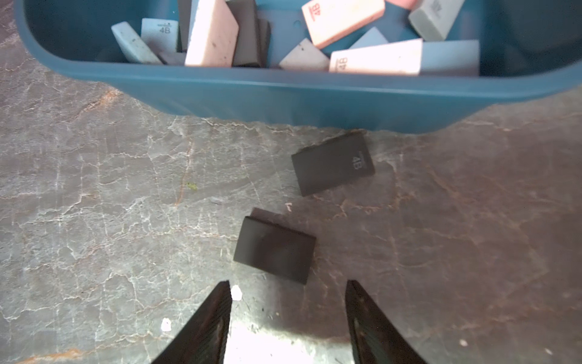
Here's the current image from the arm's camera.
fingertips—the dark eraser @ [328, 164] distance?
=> 6.7 cm.
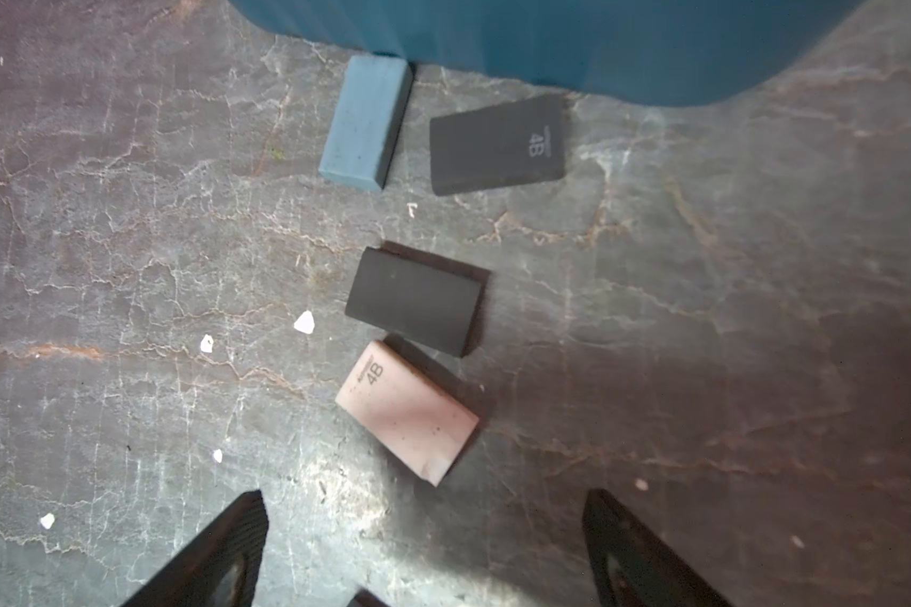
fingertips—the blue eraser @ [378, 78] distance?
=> 13.9 cm.
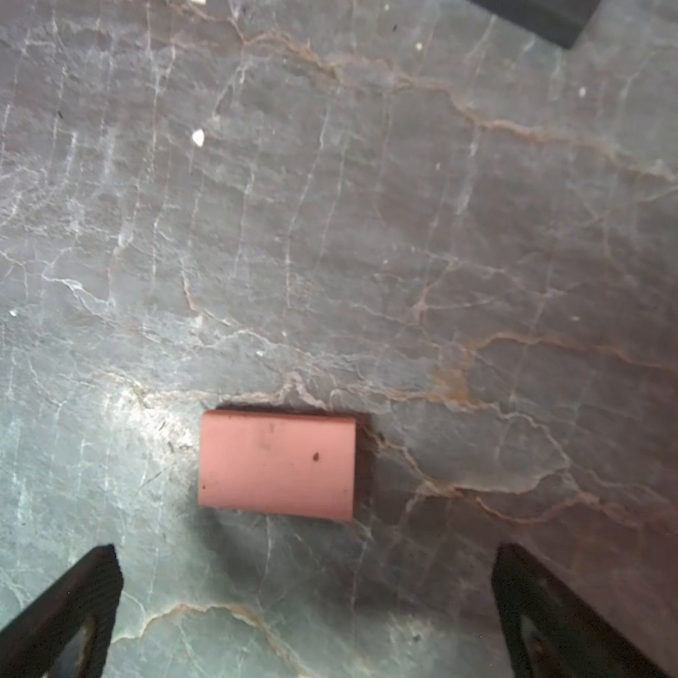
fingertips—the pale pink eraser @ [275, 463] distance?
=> 2.7 cm.
